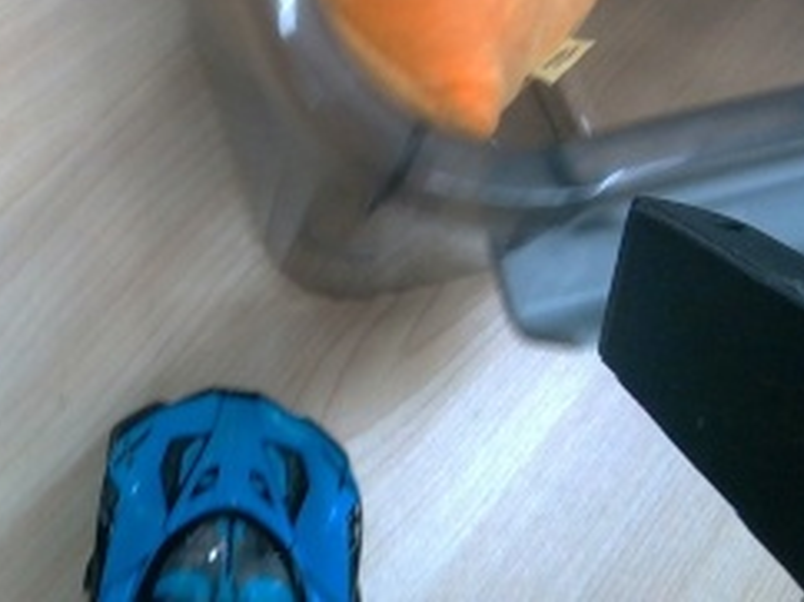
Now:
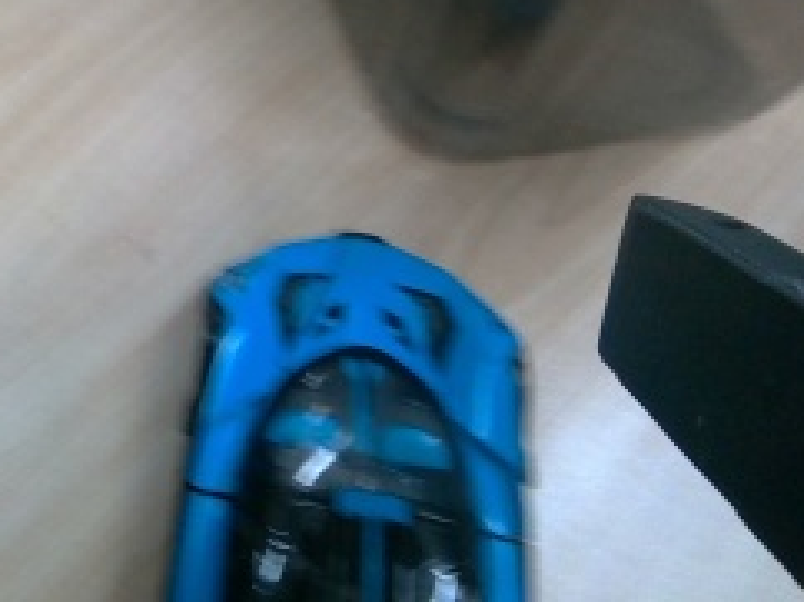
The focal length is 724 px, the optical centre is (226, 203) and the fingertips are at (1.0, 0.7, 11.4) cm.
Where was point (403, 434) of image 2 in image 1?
[261, 586]
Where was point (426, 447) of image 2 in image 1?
[280, 596]
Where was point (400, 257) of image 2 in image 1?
[269, 411]
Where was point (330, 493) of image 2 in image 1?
out of view
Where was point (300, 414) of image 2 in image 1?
[178, 573]
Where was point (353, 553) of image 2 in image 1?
out of view
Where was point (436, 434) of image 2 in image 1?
[288, 584]
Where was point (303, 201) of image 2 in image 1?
[197, 339]
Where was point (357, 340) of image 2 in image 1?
[226, 502]
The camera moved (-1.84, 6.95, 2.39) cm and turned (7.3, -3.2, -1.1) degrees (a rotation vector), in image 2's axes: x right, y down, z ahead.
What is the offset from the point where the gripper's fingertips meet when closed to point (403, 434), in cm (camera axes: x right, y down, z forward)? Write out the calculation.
Same point in image 1: (261, 586)
Lens distortion: small
Corrected for the turn = (261, 586) rotated by (-7.3, 3.2, 1.1) degrees = (297, 716)
Parallax in y = 716 - 434 = 282 px
Pixels from centre = 716 - 203 = 513 px
Depth = (focal length * move down - pixels from centre * move ahead) / parallax = (724 * 6.95 - 513 * 2.39) / 282 = (5031.8 - 1226.07) / 282 = 3805.73 / 282 = 13.5 cm
Right of the camera = (x - centre x) * depth / focal length = (403 - 226) * 13.5 / 724 = 3.3 cm
Down from the camera = (y - centre y) * depth / focal length = (434 - 203) * 13.5 / 724 = 4.3 cm
From the fingertips = (right, down, depth) - fingertips = (3.3, 4.3, 13.5) - (1.0, 0.7, 11.4) = (2.3, 3.6, 2.1) cm
Between the fingers? no
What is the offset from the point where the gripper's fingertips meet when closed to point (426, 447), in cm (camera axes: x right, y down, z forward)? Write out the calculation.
Same point in image 1: (280, 596)
Lens distortion: small
Corrected for the turn = (280, 596) rotated by (-7.3, 3.2, 1.1) degrees = (318, 729)
Parallax in y = 729 - 447 = 282 px
Pixels from centre = 729 - 203 = 526 px
Depth = (focal length * move down - pixels from centre * move ahead) / parallax = (724 * 6.95 - 526 * 2.39) / 282 = (5031.8 - 1257.14) / 282 = 3774.66 / 282 = 13.4 cm
Right of the camera = (x - centre x) * depth / focal length = (426 - 226) * 13.4 / 724 = 3.7 cm
Down from the camera = (y - centre y) * depth / focal length = (447 - 203) * 13.4 / 724 = 4.5 cm
From the fingertips = (right, down, depth) - fingertips = (3.7, 4.5, 13.4) - (1.0, 0.7, 11.4) = (2.7, 3.8, 2.0) cm
Between the fingers? no
